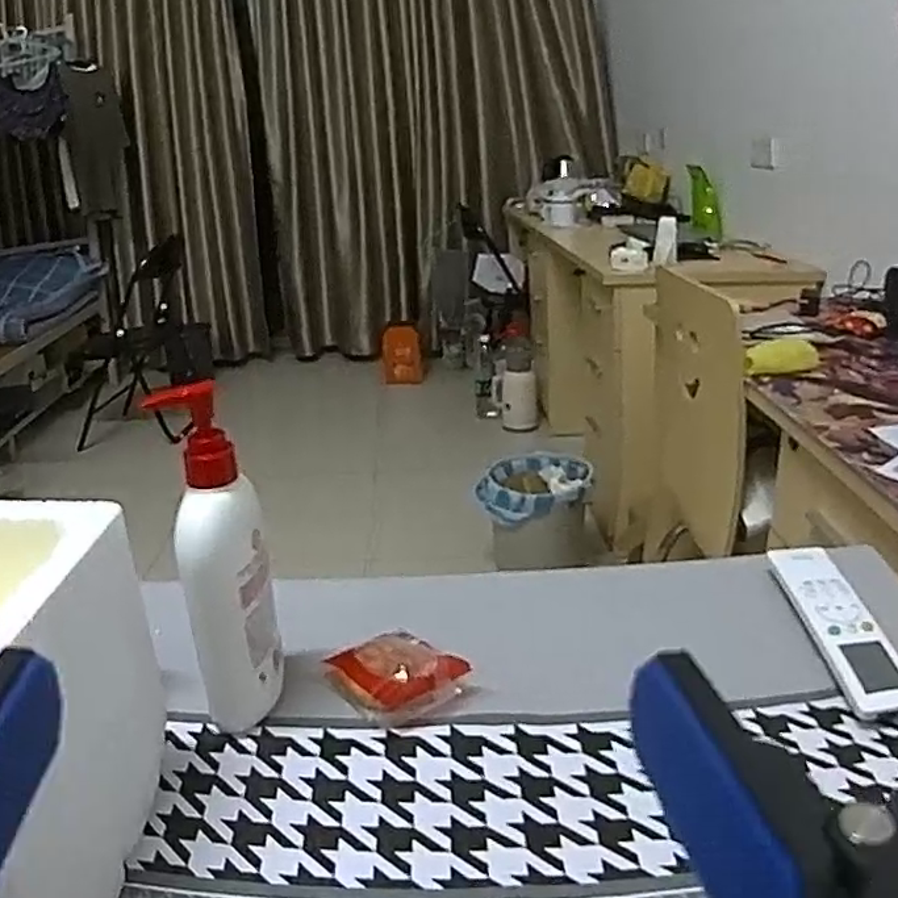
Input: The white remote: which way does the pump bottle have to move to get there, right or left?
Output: right
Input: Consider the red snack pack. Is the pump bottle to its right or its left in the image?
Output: left
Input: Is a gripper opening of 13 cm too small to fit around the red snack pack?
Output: no
